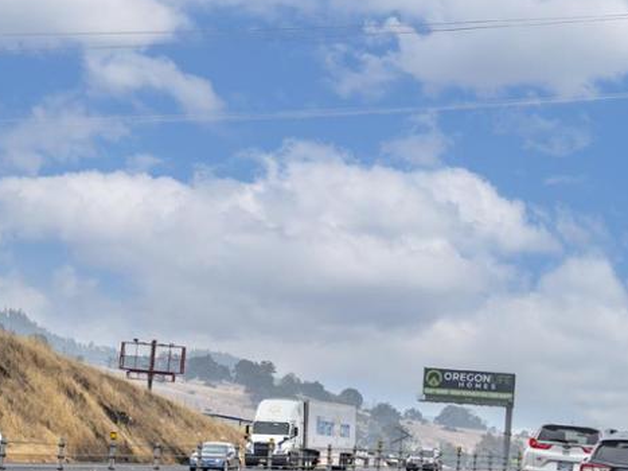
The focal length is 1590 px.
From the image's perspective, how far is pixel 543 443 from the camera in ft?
134

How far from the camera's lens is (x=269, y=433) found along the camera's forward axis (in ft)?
258

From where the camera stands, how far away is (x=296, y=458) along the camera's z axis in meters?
74.5

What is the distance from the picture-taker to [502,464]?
7113cm

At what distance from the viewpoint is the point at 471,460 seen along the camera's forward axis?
65.9m

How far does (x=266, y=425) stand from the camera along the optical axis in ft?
261

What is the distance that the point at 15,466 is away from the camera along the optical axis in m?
54.7

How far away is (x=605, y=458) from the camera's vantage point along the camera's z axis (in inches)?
928
